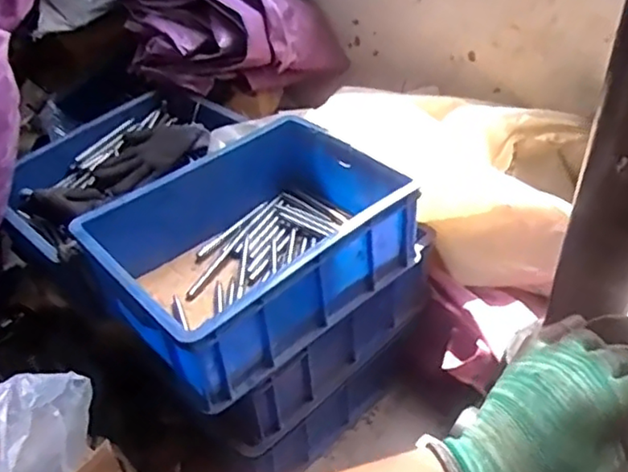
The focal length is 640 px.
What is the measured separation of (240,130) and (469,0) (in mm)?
475

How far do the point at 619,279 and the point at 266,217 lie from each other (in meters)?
0.602

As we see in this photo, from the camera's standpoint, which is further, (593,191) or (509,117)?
(509,117)

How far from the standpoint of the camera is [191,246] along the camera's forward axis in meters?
0.982

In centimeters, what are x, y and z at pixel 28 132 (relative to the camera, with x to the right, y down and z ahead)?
(-61.4, -22.2, 137.7)

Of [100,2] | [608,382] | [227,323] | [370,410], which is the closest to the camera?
[608,382]

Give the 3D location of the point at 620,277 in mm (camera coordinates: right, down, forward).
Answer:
(236, 32, 494)

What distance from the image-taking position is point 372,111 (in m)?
1.088

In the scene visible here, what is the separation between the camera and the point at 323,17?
1.353 meters

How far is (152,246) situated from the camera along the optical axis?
3.073ft

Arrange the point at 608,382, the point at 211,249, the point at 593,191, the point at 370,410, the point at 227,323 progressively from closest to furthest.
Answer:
the point at 608,382, the point at 593,191, the point at 227,323, the point at 211,249, the point at 370,410

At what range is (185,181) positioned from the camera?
0.934m

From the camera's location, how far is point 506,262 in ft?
3.362

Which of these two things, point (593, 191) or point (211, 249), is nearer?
point (593, 191)

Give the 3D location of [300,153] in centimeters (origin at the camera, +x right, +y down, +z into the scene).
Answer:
(-2.2, -13.1, 101.9)

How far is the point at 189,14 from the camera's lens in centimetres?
114.9

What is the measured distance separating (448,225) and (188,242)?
411 millimetres

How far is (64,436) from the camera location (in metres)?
0.729

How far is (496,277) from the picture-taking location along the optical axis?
1035mm

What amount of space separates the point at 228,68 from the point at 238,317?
1.882 feet

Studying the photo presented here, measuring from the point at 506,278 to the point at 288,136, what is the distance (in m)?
0.416

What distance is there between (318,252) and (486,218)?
36.3 cm

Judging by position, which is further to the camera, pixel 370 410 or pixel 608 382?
pixel 370 410
